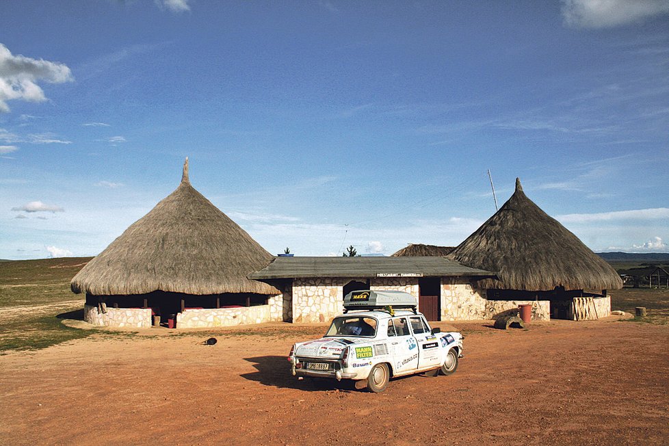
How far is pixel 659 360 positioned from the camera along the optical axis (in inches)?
606

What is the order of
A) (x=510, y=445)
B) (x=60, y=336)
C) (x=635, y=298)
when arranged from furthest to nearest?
(x=635, y=298) → (x=60, y=336) → (x=510, y=445)

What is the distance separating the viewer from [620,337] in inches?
806

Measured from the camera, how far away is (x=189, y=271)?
2564cm

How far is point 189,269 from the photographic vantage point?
2580 centimetres

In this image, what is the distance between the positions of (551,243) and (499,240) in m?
2.92

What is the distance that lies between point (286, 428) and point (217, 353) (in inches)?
373

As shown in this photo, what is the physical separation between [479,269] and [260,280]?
12.4 metres

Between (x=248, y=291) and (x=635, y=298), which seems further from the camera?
(x=635, y=298)

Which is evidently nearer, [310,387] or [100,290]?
[310,387]

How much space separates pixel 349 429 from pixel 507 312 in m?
20.9

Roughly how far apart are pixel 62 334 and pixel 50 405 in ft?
44.2

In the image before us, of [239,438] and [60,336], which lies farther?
[60,336]

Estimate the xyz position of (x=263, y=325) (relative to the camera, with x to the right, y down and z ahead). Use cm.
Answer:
(-374, 541, 2642)

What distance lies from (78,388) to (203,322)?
13099 millimetres

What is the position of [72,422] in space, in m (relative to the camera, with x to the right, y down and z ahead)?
(-5.09, 3.87, 9.70)

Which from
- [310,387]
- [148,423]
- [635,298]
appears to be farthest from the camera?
[635,298]

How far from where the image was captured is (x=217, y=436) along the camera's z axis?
8.69 metres

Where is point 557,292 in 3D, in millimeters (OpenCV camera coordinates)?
(14006, 4354, 31344)

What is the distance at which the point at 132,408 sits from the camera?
10719mm

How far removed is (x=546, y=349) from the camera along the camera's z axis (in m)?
17.7

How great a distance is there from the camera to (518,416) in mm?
9594

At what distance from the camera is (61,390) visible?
40.6 feet
